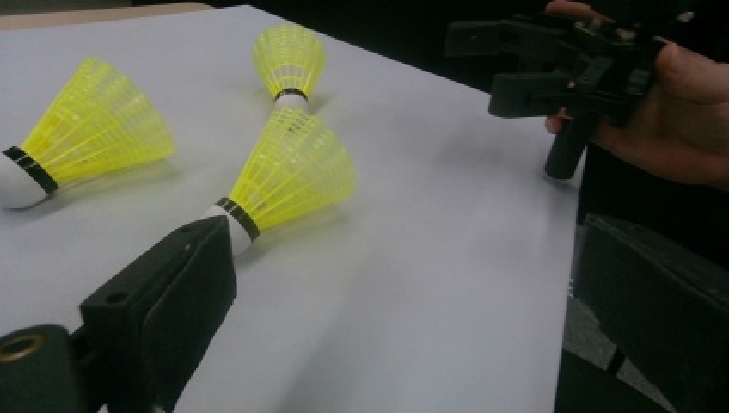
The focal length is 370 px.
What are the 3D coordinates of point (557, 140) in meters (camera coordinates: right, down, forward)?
(0.149, -0.051, 0.288)

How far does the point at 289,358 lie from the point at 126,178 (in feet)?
0.492

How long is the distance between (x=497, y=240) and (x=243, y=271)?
0.159 m

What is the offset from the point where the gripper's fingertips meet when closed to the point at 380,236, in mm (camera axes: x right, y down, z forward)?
(0, 10, 109)

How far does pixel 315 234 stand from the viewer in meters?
0.212

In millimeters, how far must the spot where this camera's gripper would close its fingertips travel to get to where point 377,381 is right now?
78

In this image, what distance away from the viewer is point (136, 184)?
21.6 centimetres

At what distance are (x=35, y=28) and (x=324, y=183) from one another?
1.167 feet

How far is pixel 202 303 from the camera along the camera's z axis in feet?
0.244

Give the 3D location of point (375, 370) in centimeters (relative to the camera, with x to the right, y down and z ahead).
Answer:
(0.5, 7.0, 15.9)

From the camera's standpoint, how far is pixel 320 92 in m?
0.362

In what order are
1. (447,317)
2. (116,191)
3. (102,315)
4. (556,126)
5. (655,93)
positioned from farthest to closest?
(556,126), (655,93), (116,191), (447,317), (102,315)

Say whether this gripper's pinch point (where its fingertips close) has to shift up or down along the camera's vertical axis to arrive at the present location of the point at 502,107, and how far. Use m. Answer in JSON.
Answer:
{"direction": "up", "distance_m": 0.061}

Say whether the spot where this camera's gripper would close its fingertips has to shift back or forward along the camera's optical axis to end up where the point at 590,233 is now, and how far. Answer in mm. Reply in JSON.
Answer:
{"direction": "back", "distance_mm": 28}

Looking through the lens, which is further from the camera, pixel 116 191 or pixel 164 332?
pixel 116 191

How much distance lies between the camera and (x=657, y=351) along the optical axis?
69 mm

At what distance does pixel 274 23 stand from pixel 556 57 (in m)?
0.386

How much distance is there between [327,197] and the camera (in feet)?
0.663

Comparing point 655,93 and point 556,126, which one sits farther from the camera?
point 556,126

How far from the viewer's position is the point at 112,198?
0.204 metres

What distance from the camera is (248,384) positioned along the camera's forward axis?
14.3 centimetres

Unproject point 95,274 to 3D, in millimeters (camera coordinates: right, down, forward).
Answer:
(-121, 30, 167)

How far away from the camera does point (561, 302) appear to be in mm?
213

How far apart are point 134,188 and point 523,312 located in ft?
0.750

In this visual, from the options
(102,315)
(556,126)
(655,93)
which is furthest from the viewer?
(556,126)

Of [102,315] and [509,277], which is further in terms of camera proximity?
[509,277]

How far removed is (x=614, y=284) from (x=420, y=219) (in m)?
0.165
